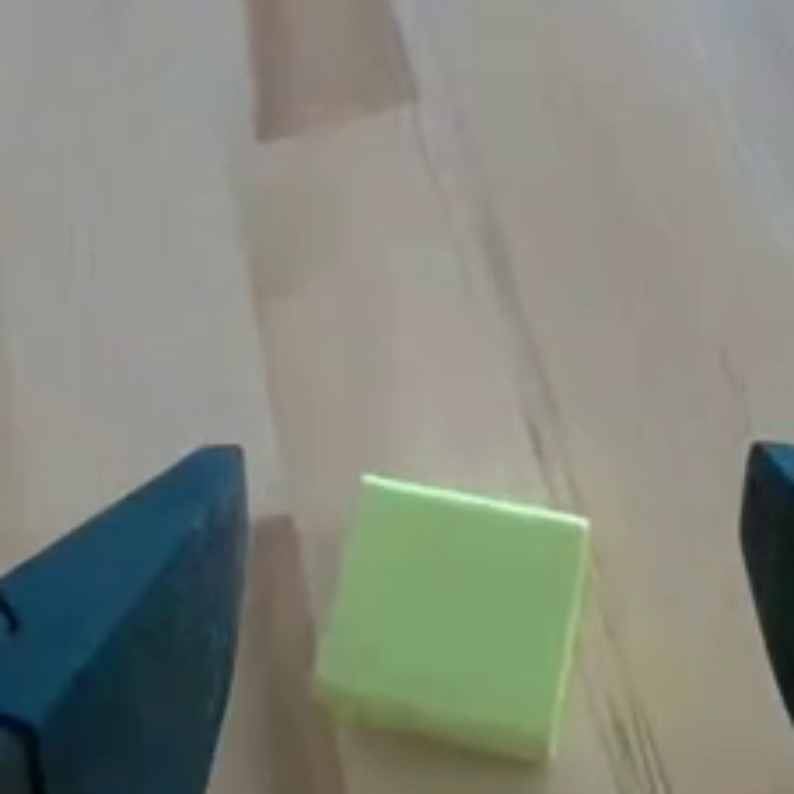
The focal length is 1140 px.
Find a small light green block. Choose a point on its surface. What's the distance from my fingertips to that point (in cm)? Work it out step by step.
Where the fingertips would meet: at (509, 491), depth ≈ 10.9 cm
Small light green block: at (442, 659), depth ≈ 13.6 cm
Ahead = object depth - fingertip depth = 13.6 - 10.9 = 2.7 cm
Right of the fingertips ≈ -0.5 cm
Down from the fingertips ≈ 2.5 cm
Total distance = sqrt(ahead^2 + right^2 + down^2) = sqrt(2.7^2 + (-0.5)^2 + 2.5^2) = 3.7 cm
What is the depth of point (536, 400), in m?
0.18
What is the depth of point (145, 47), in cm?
22.7
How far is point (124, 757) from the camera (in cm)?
7.1
